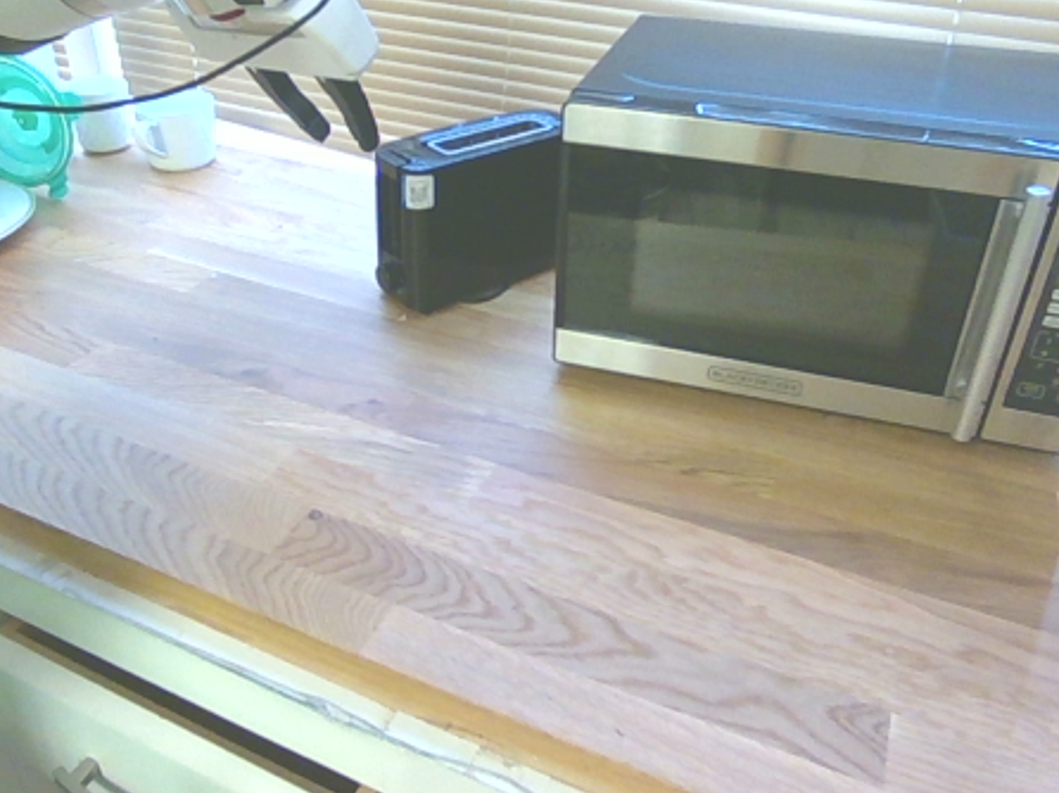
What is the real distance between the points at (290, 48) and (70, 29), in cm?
16.0
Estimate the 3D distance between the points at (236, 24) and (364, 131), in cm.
12.8
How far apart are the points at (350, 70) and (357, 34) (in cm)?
2.7
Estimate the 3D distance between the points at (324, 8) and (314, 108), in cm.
18.4
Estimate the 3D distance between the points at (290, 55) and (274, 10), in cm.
6.4
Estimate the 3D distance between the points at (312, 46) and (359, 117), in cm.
8.9
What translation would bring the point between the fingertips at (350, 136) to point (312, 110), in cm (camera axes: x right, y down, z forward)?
-3.4, -2.3, 0.2
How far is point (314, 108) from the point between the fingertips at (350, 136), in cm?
4.1
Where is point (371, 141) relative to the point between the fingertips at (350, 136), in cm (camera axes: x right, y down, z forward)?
2.4, 1.0, -3.6
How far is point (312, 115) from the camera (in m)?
0.83
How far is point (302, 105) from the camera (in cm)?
81.9
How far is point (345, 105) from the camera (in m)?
0.76
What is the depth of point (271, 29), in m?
0.70
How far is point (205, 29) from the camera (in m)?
0.76
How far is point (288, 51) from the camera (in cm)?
71.4
